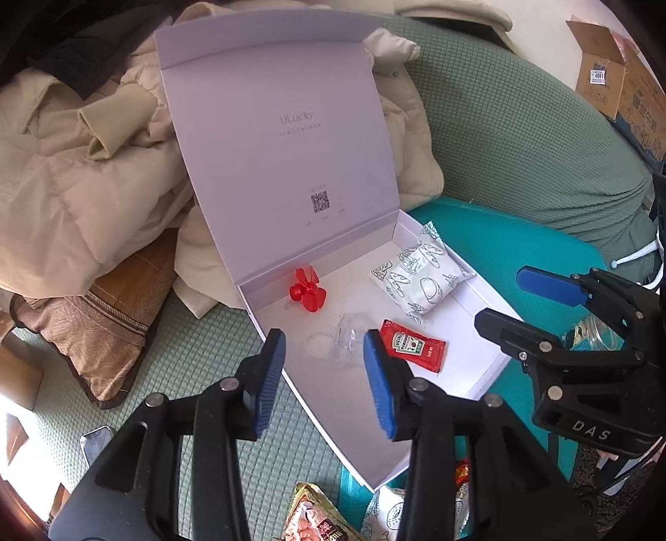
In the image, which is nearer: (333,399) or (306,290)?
(333,399)

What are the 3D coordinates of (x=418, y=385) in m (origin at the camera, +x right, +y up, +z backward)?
(0.030, -0.038, -0.071)

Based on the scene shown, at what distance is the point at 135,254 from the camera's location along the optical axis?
0.774ft

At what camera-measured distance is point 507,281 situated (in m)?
0.31

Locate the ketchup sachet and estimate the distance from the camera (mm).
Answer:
(412,350), 242 mm

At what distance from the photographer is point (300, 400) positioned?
0.17 metres

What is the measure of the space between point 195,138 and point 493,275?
407mm

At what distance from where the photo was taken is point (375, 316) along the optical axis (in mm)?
278

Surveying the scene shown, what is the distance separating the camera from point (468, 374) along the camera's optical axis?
22.9 cm

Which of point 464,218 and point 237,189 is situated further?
point 464,218

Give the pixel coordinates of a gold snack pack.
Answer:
(316,516)

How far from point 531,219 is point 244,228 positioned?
0.58 m

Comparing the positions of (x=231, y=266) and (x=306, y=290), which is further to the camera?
(x=306, y=290)

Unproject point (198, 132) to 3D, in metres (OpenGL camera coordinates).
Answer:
(-0.106, 0.114, -0.175)

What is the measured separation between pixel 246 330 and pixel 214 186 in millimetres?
157

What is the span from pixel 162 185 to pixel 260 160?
0.09 meters

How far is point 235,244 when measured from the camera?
224 mm

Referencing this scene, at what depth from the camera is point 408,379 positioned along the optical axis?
7.8 centimetres

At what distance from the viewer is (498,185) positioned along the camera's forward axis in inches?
15.98
